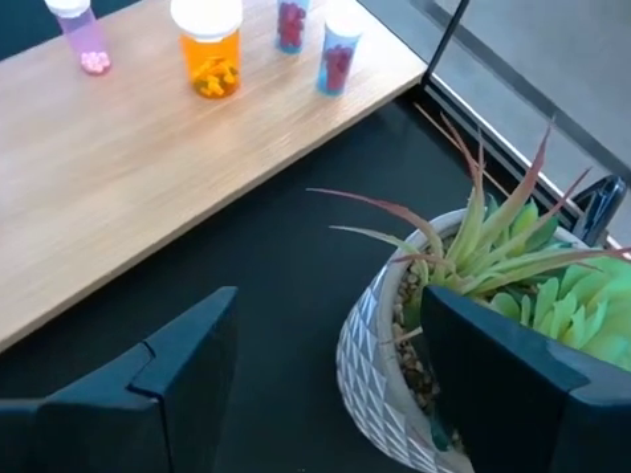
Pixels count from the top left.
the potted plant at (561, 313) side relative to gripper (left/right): right
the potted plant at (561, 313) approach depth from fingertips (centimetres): 5
